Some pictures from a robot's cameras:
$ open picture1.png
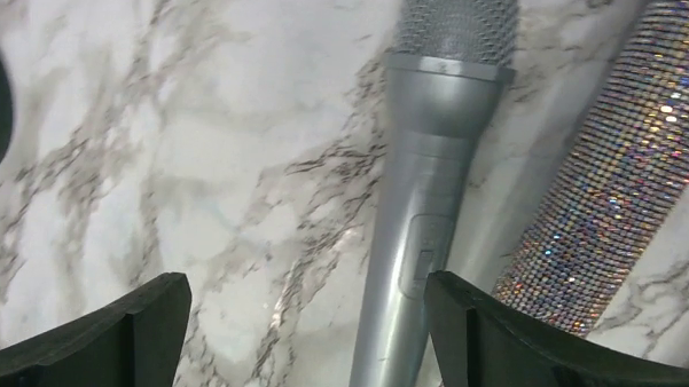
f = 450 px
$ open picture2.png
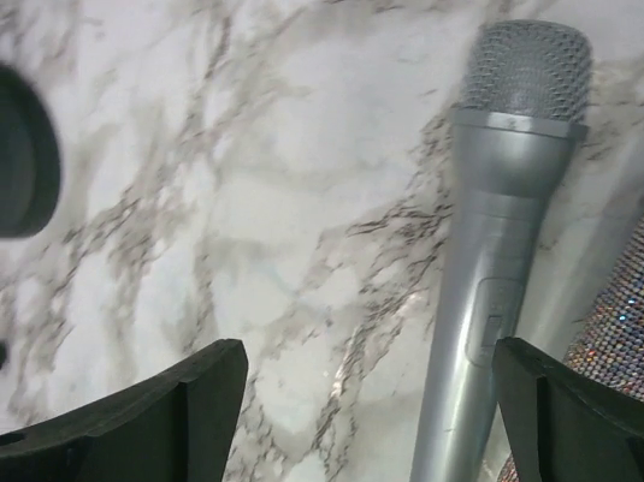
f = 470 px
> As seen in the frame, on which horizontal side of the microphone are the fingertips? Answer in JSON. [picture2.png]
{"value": "left"}
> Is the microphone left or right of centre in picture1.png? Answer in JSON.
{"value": "right"}
